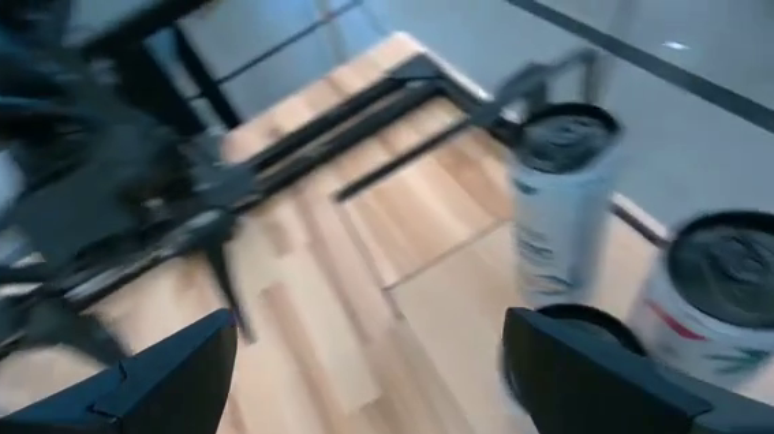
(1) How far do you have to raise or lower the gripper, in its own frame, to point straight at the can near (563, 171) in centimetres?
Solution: 1.3 cm up
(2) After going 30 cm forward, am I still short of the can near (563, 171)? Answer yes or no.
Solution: no
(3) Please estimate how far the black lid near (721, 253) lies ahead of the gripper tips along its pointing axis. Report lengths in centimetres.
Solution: about 7.3 cm
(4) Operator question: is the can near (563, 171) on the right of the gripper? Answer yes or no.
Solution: yes
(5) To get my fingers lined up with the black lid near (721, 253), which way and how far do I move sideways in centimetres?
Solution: 14.8 cm right
